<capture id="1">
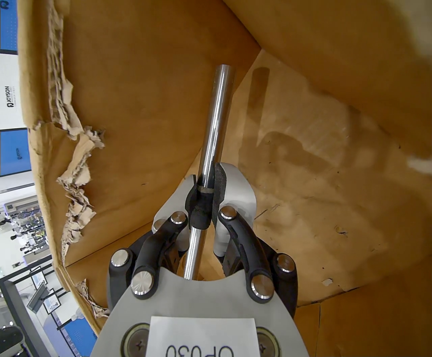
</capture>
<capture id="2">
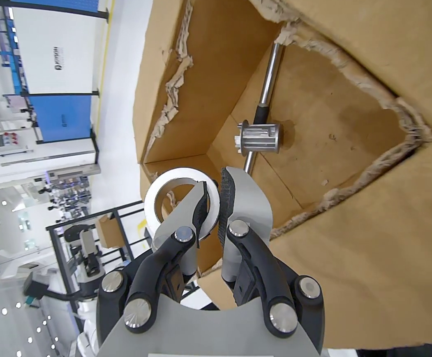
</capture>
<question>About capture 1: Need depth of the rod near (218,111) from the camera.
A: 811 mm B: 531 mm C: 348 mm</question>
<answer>C: 348 mm</answer>
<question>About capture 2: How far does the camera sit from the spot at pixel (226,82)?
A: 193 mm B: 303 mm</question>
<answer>B: 303 mm</answer>
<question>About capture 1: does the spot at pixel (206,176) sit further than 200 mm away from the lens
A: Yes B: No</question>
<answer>A: Yes</answer>
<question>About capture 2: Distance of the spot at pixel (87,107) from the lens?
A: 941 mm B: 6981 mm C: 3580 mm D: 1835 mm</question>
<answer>C: 3580 mm</answer>
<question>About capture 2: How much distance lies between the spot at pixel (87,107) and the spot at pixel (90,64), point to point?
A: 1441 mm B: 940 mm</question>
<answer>B: 940 mm</answer>
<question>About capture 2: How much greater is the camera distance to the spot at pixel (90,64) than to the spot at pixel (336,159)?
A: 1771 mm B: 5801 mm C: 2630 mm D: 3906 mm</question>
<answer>C: 2630 mm</answer>
